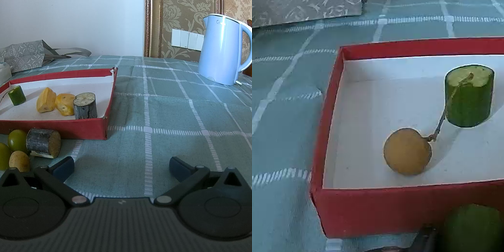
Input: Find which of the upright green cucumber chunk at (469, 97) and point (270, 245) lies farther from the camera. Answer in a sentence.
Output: For the upright green cucumber chunk at (469, 97) versus point (270, 245), the deeper object is the upright green cucumber chunk at (469, 97).
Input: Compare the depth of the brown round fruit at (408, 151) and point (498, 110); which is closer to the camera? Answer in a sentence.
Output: Looking at the brown round fruit at (408, 151) and point (498, 110), the camera sits closer to the brown round fruit at (408, 151).
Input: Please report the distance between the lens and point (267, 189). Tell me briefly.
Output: Measured from the camera, point (267, 189) is 221 millimetres away.
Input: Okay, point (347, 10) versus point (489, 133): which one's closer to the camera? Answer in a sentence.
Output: The nearer to the camera, of point (347, 10) and point (489, 133), is point (489, 133).
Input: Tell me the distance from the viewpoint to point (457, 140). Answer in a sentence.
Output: Seen from the camera, point (457, 140) lies at a depth of 242 millimetres.
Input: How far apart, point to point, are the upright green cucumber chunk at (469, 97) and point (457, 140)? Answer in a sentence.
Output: Between the upright green cucumber chunk at (469, 97) and point (457, 140), the distance is 31 millimetres.
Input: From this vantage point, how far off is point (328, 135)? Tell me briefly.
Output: Point (328, 135) sits 226 millimetres from the camera.
